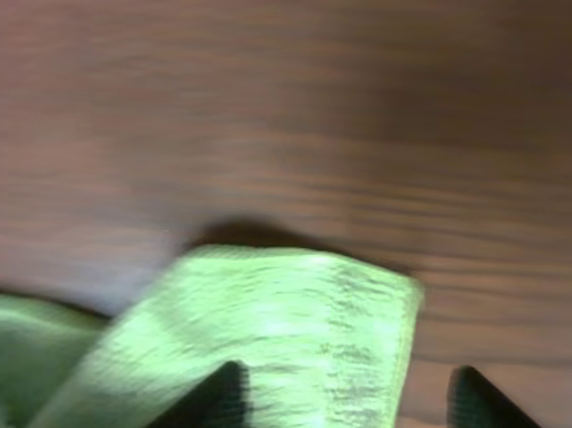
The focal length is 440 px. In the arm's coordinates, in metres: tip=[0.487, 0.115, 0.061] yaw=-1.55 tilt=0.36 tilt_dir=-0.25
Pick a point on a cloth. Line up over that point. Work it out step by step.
Cloth: pixel (51, 381)
Where the gripper would land: (330, 319)
Gap right in the image ≈ -0.099 m
Gap up in the image ≈ -0.021 m
Image right, in the arm's axes = (cos(yaw), sin(yaw)) = (cos(-1.55), sin(-1.55)) = (0.021, -1.000)
Image up, in the arm's axes = (-sin(yaw), cos(yaw)) = (1.000, 0.021)
Move = gap right · image right + gap up · image up = -0.099 · (0.021, -1.000) + (-0.021) · (1.000, 0.021) = (-0.023, 0.099) m
Target = tip + move = (0.487, 0.115) + (-0.023, 0.099) = (0.464, 0.214) m
Length of the move = √((-0.023)² + 0.099²) = 0.102 m
Already lined up (within 0.02 m)? 0.102 ≥ 0.02, so no
